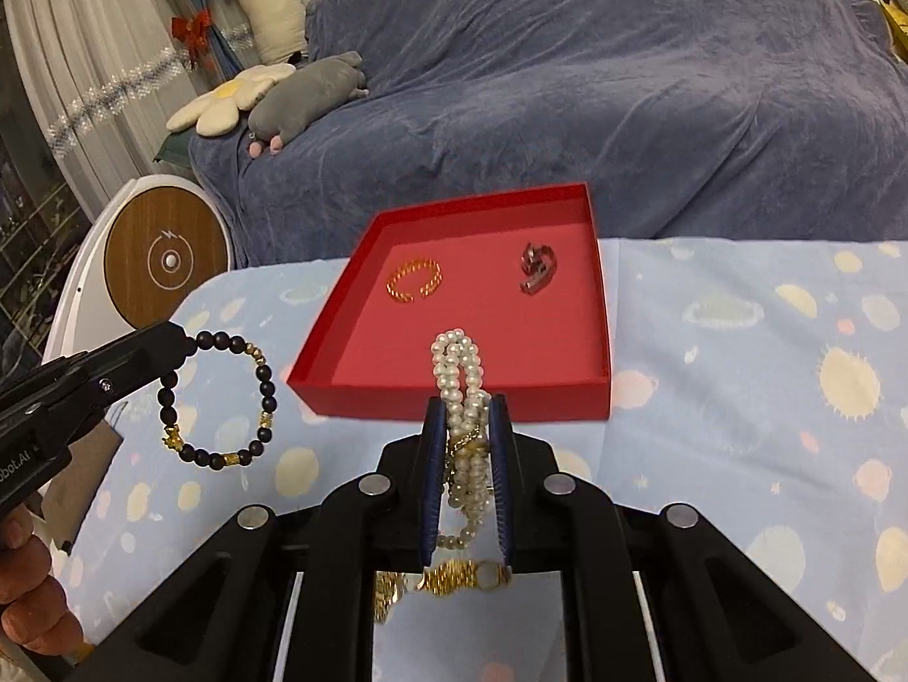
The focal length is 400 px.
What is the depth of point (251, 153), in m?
1.08
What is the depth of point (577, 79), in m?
0.77
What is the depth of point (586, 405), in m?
0.24
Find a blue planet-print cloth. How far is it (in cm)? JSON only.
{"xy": [800, 390], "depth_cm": 20.9}
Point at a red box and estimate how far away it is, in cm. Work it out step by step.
Location: (366, 361)
Endpoints: (321, 311), (604, 301)
Span in the image = sqrt((604 - 321)^2 + (311 - 301)^2) = 283 px
Actual span: about 25.1 cm
Depth = focal length * actual span / span in the image = 400 * 25.1 / 283 = 35.5 cm
